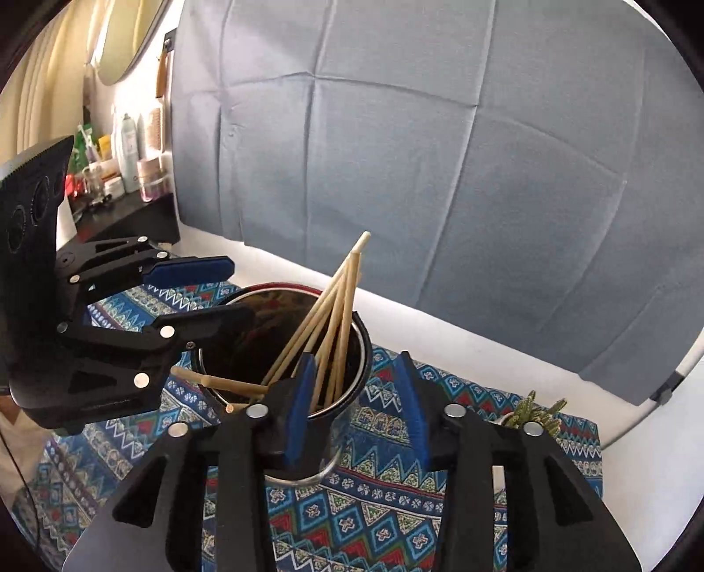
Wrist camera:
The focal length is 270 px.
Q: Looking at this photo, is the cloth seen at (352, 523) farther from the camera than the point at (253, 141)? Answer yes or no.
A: No.
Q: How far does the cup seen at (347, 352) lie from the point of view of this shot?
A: Approximately 0.173 m.
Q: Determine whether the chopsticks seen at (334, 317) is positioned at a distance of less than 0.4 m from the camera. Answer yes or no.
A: Yes.
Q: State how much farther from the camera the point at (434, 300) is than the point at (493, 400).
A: Approximately 0.084 m.
